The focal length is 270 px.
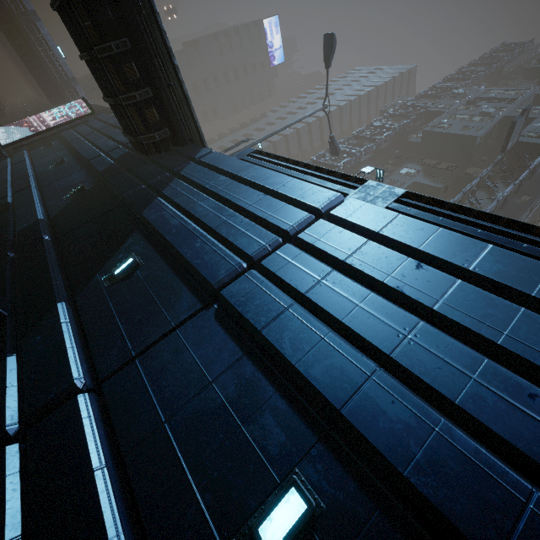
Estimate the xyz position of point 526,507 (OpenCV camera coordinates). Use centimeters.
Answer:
(211, 196, 222)

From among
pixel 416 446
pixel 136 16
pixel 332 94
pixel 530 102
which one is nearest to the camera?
pixel 416 446

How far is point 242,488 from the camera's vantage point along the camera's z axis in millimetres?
2887

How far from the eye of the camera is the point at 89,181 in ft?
36.2

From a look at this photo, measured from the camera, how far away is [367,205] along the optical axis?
5.56 m

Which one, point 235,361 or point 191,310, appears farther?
point 191,310

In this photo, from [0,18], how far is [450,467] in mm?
47766

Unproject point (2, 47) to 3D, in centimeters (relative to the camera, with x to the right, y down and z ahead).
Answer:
(-5001, -4151, 5041)

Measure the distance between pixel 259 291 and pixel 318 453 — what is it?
2.38 m

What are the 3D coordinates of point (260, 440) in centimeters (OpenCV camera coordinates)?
(-11, 200, 316)

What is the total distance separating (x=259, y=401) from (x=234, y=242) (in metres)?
3.18

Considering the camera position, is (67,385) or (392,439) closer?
(392,439)

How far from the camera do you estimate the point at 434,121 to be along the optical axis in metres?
33.4

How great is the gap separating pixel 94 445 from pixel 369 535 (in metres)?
3.22

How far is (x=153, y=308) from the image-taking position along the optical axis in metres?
5.09

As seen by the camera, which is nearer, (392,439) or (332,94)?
(392,439)

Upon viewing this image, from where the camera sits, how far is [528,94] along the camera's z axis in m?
33.1

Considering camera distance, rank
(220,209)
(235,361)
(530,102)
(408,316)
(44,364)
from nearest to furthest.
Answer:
(408,316)
(235,361)
(44,364)
(220,209)
(530,102)

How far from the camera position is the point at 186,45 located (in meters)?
65.4

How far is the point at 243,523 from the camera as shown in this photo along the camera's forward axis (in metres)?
2.69

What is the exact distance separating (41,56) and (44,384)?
1687 inches

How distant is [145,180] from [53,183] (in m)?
5.98

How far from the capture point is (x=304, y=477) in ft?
9.32
